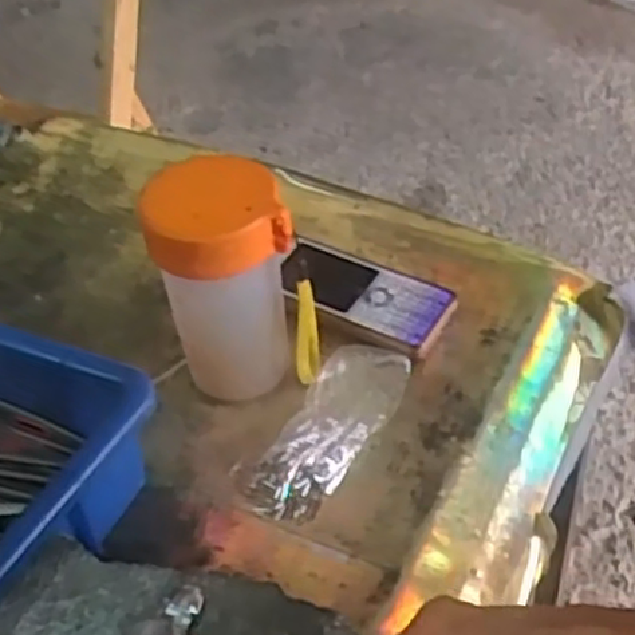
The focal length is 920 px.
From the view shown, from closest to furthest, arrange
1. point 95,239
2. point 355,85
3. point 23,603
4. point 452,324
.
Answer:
point 23,603 < point 452,324 < point 95,239 < point 355,85

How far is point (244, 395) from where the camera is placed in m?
0.530

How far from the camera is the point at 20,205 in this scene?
68.1 cm

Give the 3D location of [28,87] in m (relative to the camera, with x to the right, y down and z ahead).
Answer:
(-0.574, -0.459, 1.861)

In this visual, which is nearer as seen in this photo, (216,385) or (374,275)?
(216,385)

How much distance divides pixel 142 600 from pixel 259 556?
8.8cm

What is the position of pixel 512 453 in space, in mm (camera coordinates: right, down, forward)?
(107, 75, 506)

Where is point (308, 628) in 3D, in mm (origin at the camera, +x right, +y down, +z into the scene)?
(-3, 125, 376)

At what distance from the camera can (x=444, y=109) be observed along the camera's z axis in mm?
1706

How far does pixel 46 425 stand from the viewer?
0.505 meters

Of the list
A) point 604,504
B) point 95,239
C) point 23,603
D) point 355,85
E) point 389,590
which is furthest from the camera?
point 355,85

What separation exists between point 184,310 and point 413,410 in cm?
14.0

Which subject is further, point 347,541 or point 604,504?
point 604,504

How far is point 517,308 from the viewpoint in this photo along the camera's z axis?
57.0 cm

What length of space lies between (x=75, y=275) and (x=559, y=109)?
4.197 feet

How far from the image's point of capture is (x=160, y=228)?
0.448 metres

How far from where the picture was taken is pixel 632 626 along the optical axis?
30.6 cm

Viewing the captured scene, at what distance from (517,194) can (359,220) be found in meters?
0.932

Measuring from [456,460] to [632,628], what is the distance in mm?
195

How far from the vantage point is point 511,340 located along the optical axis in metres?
0.553

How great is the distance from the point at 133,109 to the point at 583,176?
763mm

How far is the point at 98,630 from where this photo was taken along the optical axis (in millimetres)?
381

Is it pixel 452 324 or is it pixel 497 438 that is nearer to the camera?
pixel 497 438
